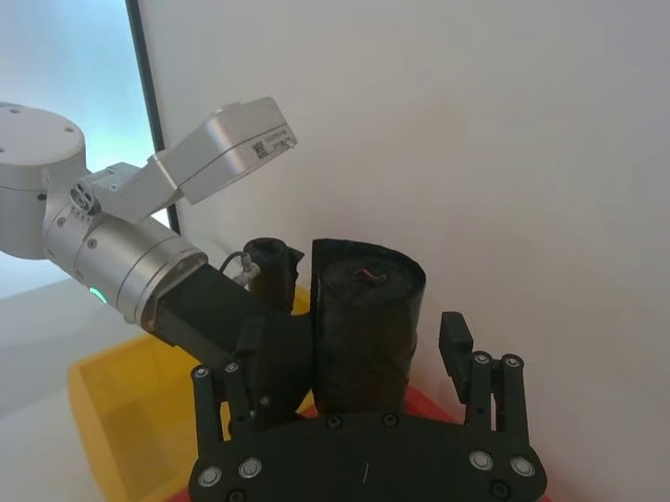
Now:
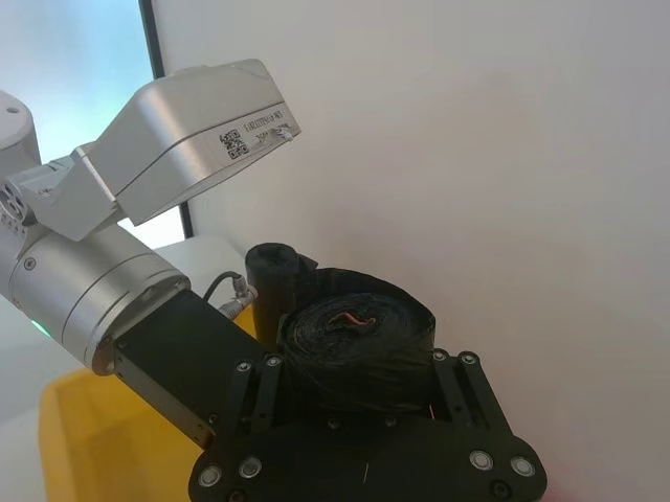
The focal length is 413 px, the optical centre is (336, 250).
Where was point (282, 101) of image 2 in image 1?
[285, 124]
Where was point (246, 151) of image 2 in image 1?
[267, 154]
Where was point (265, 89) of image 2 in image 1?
[276, 116]
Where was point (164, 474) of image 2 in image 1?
[176, 440]
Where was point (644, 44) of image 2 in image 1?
[534, 77]
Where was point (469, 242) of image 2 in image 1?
[427, 227]
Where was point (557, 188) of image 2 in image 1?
[487, 181]
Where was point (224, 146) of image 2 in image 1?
[255, 151]
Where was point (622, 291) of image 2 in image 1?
[536, 255]
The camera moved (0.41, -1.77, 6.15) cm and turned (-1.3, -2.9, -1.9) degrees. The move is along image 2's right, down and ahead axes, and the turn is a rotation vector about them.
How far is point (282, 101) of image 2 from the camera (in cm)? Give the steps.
Match in image 1: (285, 124)
Lens distortion: small
Without the rotation = (285, 124) rotated by (1.3, 2.9, 1.9) degrees = (310, 113)
Disparity in x = 310 - 282 = 28 px
Pixels from centre = 310 - 336 = -26 px
Depth = (focal length * move right - pixels from centre * move ahead) / disparity = (413 * 0.41 - (-26) * 6.15) / 28 = (169.33 - (-159.9)) / 28 = 329.23 / 28 = 11.8 cm
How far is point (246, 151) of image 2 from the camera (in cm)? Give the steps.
Match in image 1: (267, 154)
Lens distortion: small
Without the rotation = (267, 154) rotated by (1.3, 2.9, 1.9) degrees = (291, 143)
Disparity in x = 291 - 246 = 45 px
Pixels from centre = 291 - 336 = -45 px
Depth = (focal length * move right - pixels from centre * move ahead) / disparity = (413 * 0.41 - (-45) * 6.15) / 45 = (169.33 - (-276.75)) / 45 = 446.08 / 45 = 9.9 cm
